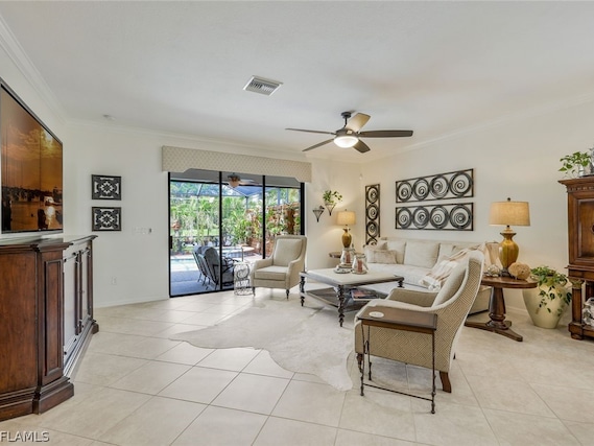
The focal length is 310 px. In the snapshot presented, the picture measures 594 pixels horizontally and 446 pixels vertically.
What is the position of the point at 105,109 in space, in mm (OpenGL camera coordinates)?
(-2422, 1450, -4012)

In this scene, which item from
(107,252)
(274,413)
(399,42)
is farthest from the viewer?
(107,252)

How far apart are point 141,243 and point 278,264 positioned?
2.21 meters

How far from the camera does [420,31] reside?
7.44 ft

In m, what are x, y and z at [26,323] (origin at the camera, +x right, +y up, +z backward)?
(-1.79, -0.66, -2.11)

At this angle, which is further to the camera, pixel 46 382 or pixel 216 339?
pixel 216 339

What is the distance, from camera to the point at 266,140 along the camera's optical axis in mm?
5385

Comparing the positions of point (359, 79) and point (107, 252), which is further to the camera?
point (107, 252)

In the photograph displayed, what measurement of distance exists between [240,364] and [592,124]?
4.55 m

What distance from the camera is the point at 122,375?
2.57 metres

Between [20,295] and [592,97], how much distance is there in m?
5.61

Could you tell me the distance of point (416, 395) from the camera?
219 cm

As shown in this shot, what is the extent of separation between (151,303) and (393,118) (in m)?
4.51

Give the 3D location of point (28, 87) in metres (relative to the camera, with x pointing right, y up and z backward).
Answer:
(-2.60, 1.32, -3.09)

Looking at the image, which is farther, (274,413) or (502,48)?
(502,48)

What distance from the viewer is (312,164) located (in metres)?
6.39

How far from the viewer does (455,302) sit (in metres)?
2.14

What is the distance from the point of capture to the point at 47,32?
2420 mm

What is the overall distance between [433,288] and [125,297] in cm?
447

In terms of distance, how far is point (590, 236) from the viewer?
2.99 metres

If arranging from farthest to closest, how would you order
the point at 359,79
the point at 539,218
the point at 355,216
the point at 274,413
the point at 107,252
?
the point at 355,216 → the point at 107,252 → the point at 539,218 → the point at 359,79 → the point at 274,413

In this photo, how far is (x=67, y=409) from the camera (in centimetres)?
214

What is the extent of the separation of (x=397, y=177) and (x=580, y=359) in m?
4.00
